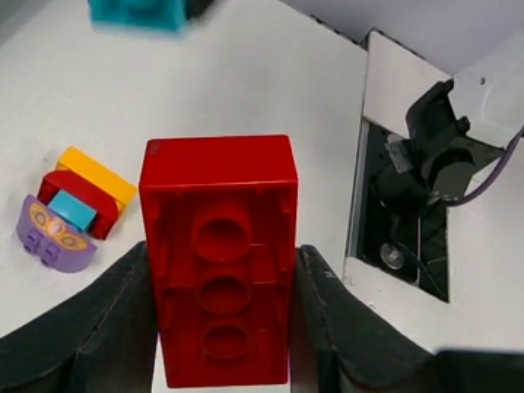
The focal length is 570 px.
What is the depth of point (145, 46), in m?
0.589
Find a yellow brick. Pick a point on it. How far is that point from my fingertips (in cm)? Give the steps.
Where the fingertips would meet: at (218, 257), depth: about 14.9 cm
Yellow brick: at (72, 161), depth: about 44.1 cm
Forward = object depth - fingertip depth = 44.1 - 14.9 = 29.2 cm
Right of the fingertips: about -12.4 cm
Down from the fingertips: about -4.1 cm
Straight-line distance = sqrt(forward^2 + right^2 + down^2) = sqrt(29.2^2 + (-12.4)^2 + (-4.1)^2) = 32.0 cm
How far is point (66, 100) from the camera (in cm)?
50.8
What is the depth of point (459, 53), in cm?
81.4
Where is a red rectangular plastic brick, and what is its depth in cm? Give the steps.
Pixel: (218, 195)
Opposite edges: (151, 261), (294, 261)
Apparent size = 294 - 151 = 143 px
Actual size: about 3.0 cm
Depth = focal length * actual size / apparent size = 570 * 3.0 / 143 = 12.0 cm
